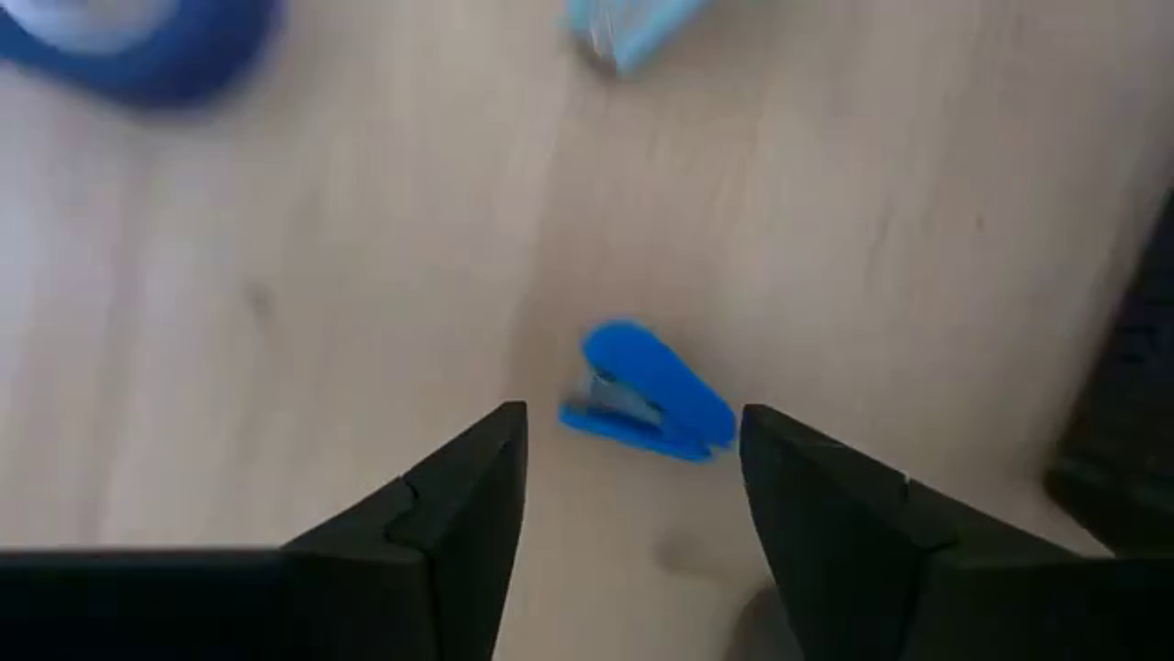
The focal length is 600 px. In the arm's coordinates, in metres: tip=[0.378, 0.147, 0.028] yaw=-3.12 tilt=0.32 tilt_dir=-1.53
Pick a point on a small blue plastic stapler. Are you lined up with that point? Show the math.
Small blue plastic stapler: at (646, 393)
Going straight down, the gripper lands at: (630, 401)
Gap right in the image ≈ 0.003 m
Gap up in the image ≈ 0.003 m
Image right, in the arm's axes = (cos(yaw), sin(yaw)) = (cos(-3.12), sin(-3.12)) = (-1.000, -0.022)
Image up, in the arm's axes = (-sin(yaw), cos(yaw)) = (0.022, -1.000)
Move = gap right × image right + gap up × image up = 0.003 × (-1.000, -0.022) + 0.003 × (0.022, -1.000) = (-0.003, -0.003) m
Target = tip + move = (0.378, 0.147) + (-0.003, -0.003) = (0.375, 0.144) m
Length of the move = √((-0.003)² + (-0.003)²) = 0.004 m
Lined up (within 0.02 m)? 0.004 < 0.02, so yes
